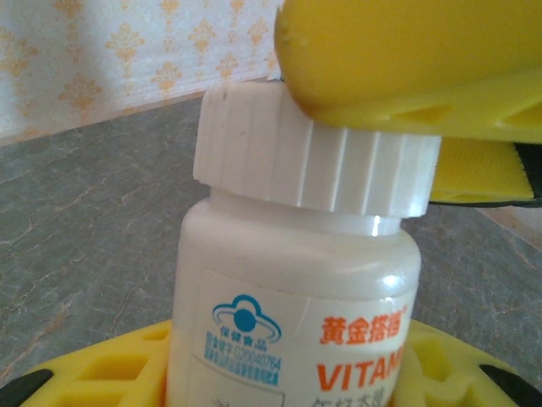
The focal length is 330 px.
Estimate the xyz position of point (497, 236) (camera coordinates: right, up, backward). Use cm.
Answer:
(38.4, -5.3, -55.0)

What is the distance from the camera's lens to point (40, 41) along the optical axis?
390 millimetres

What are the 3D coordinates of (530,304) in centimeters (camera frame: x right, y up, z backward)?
(36.3, -13.8, -45.4)

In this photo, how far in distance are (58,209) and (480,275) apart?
55.2cm

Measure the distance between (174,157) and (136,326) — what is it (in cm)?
25.1

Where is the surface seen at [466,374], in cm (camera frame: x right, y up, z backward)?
(3.9, -3.3, -6.4)

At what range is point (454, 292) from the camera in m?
0.432

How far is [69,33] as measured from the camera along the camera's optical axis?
40.9 centimetres

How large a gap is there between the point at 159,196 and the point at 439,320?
0.373 meters

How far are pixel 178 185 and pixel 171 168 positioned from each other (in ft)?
0.113

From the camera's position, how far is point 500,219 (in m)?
0.647

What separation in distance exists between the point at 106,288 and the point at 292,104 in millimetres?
323

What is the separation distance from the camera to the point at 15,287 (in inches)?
11.63

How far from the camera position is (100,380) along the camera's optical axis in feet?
0.206

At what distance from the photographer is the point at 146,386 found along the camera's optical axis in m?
0.063

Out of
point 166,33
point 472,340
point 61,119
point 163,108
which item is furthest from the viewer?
point 163,108

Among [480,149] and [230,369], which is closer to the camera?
[230,369]

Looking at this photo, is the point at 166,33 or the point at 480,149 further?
the point at 166,33

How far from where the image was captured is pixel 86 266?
0.327 m

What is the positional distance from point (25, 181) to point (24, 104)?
112 millimetres

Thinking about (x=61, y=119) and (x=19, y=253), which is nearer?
(x=19, y=253)

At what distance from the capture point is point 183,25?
1.718 ft

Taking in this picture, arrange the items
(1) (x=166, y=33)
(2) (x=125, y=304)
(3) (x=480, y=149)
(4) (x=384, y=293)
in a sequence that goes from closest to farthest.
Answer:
(4) (x=384, y=293) → (3) (x=480, y=149) → (2) (x=125, y=304) → (1) (x=166, y=33)
